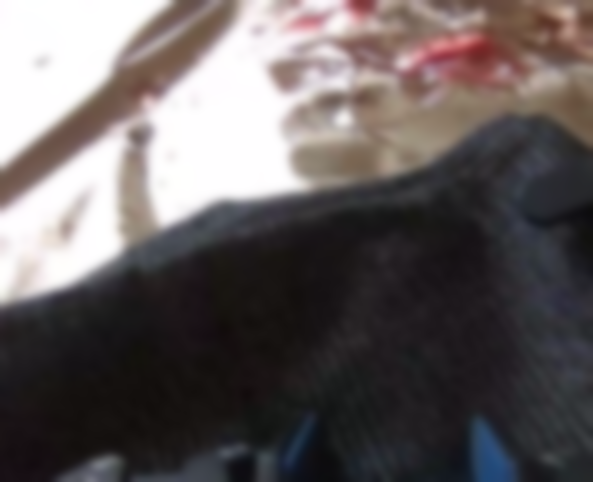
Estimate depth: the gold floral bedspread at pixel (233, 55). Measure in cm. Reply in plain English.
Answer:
Estimated at 41.7 cm.
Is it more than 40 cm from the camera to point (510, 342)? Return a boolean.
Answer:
False
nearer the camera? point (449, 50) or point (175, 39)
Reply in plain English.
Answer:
point (449, 50)
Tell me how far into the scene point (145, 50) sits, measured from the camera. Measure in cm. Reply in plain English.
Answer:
Depth: 43.3 cm.
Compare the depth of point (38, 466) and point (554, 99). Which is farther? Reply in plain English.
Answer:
Point (554, 99) sits farther back.
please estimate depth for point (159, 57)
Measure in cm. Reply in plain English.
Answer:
Around 43.1 cm.
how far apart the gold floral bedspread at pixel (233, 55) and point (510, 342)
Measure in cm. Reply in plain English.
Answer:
Estimated: 32.0 cm.
